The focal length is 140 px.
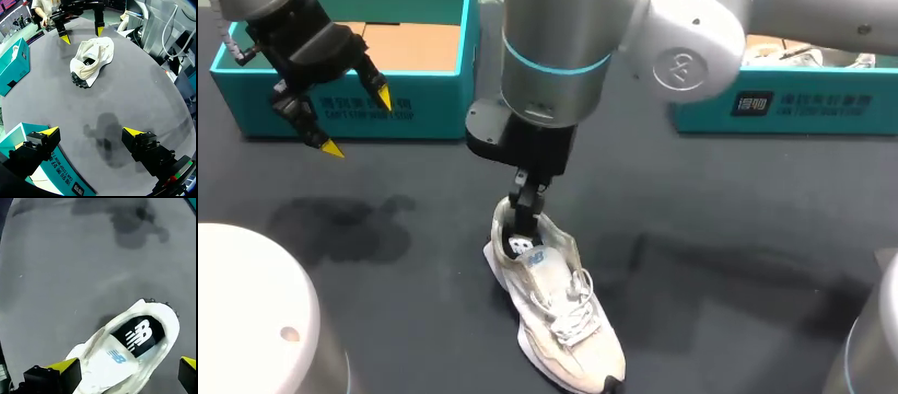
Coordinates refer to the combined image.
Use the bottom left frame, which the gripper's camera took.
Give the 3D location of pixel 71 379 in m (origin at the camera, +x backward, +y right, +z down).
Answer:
(-0.088, -0.022, 0.058)

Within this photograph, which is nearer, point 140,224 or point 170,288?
point 170,288

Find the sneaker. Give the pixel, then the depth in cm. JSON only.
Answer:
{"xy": [121, 356], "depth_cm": 17.6}

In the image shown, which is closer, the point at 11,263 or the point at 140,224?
the point at 140,224

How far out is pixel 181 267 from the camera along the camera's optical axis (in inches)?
10.14

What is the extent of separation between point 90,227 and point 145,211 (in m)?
0.143

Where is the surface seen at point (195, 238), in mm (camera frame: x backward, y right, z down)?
(-263, 223, -147)

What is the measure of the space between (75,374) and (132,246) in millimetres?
271

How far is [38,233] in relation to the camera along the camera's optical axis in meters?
0.364

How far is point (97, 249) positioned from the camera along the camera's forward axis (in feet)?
1.006

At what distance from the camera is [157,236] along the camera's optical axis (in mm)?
284

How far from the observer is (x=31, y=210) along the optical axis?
40.6cm

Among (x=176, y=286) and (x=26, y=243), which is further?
(x=26, y=243)

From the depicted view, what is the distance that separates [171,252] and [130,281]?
113 millimetres

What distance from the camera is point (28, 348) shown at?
0.983 feet

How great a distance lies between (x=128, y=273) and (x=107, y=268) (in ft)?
0.149

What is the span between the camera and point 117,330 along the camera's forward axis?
0.185 meters

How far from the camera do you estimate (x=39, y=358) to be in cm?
28.9
